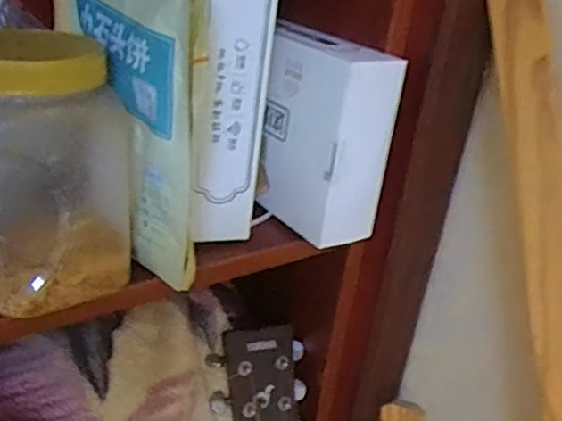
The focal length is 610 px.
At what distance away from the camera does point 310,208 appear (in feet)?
1.65

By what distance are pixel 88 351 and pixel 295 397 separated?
0.22 metres

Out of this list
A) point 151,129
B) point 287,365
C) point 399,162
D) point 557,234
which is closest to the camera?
point 151,129

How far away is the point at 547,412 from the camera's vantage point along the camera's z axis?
44.3 centimetres

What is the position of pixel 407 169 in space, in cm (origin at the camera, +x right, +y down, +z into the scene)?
(10.4, -3.4, 50.7)

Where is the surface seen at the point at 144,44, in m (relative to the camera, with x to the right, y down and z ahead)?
(-0.082, -0.100, 0.370)

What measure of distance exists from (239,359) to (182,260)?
21.9 cm

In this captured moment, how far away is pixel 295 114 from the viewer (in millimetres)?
505

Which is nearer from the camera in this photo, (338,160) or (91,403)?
(338,160)

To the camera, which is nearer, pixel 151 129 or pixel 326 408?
pixel 151 129

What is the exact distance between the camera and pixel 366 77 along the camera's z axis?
0.45 meters

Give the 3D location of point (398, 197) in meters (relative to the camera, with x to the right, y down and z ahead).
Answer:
(0.099, -0.011, 0.518)

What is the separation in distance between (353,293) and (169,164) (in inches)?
10.34

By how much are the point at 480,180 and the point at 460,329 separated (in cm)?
14.8

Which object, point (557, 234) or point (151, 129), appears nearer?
point (151, 129)

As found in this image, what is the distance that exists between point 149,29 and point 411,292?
351mm

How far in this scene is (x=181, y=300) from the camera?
1.930ft

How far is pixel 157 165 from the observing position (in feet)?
1.32

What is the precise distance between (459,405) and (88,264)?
0.39 m

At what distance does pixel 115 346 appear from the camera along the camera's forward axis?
1.851 ft

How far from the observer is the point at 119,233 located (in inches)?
16.31

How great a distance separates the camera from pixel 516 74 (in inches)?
17.46

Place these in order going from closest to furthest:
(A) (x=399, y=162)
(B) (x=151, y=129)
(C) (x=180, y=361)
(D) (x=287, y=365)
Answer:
(B) (x=151, y=129) < (A) (x=399, y=162) < (C) (x=180, y=361) < (D) (x=287, y=365)
